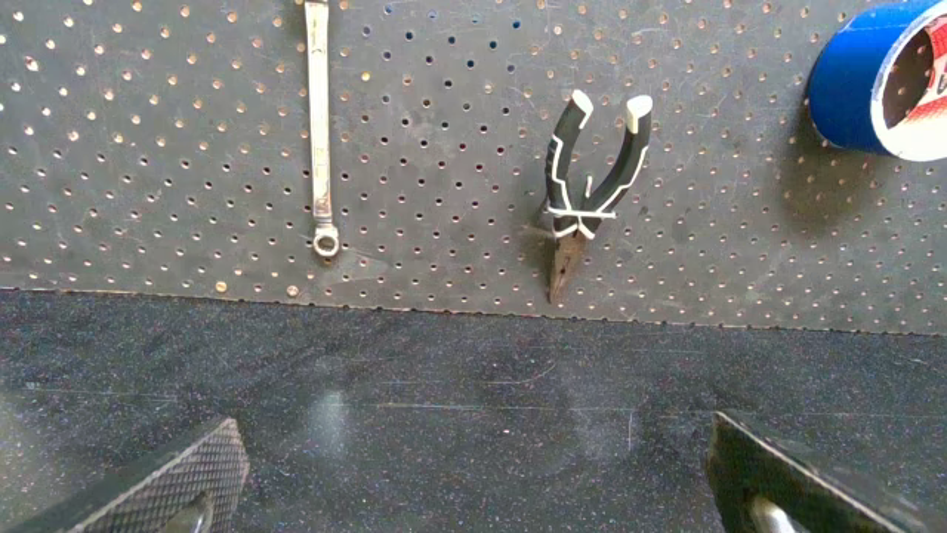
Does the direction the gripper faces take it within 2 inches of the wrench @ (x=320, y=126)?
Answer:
No.
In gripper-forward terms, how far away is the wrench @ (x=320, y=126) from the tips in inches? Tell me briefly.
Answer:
The wrench @ (x=320, y=126) is 9.7 inches ahead.
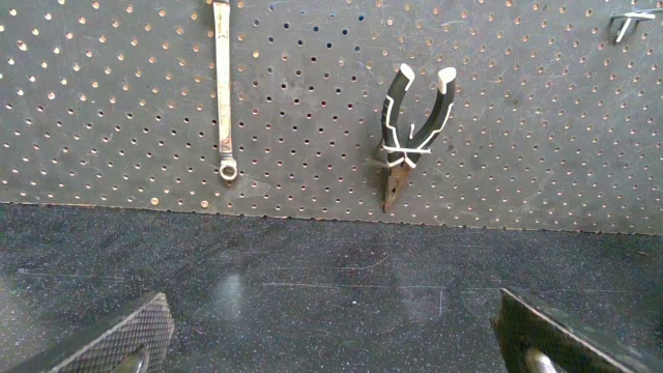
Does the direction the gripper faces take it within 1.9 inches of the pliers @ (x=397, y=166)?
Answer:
No.
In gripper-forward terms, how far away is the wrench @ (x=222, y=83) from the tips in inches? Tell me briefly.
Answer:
The wrench @ (x=222, y=83) is 9.7 inches ahead.
